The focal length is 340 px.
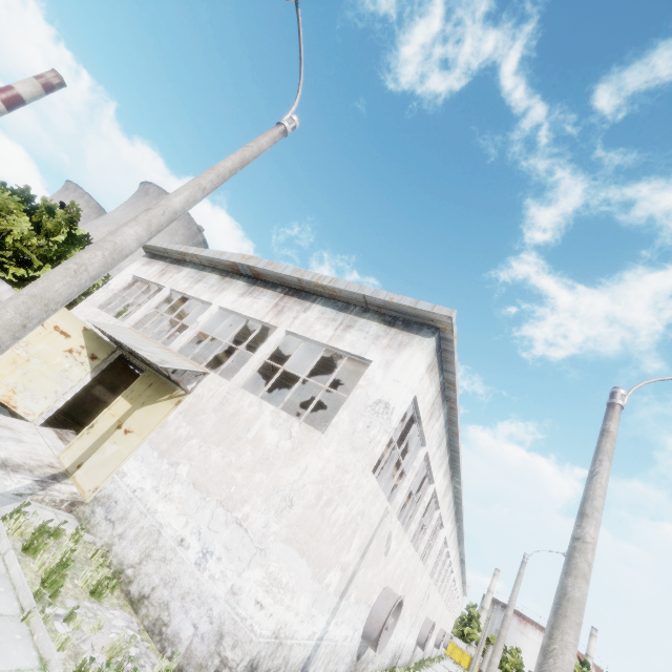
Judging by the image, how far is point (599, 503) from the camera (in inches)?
226

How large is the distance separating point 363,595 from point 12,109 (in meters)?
93.0

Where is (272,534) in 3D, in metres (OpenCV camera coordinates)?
(-1.44, 4.52, 7.63)

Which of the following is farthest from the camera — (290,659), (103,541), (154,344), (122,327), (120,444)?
(122,327)

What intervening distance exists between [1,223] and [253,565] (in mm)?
23447

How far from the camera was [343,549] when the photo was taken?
884 cm

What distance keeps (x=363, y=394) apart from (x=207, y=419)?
4.97 metres

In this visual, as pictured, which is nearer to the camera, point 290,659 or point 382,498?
point 290,659

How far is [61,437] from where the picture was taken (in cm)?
1387

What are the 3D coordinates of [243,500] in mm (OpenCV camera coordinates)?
(-2314, 4092, 8367)

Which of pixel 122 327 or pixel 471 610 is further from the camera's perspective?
pixel 471 610

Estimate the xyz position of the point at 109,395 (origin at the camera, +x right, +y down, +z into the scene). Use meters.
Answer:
(-13.97, 3.66, 20.75)

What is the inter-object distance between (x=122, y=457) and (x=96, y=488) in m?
1.00

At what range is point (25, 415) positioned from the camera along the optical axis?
12.7 m

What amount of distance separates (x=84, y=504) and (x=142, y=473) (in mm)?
1775

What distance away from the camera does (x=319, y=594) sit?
8367 mm

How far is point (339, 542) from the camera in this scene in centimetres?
849

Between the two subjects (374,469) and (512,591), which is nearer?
(512,591)

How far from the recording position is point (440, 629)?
38.4m

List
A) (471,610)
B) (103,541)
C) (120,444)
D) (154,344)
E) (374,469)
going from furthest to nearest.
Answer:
(471,610)
(374,469)
(154,344)
(120,444)
(103,541)

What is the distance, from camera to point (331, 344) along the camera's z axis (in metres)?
11.0

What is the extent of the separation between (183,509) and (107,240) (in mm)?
7097

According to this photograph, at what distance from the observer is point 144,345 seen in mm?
12289
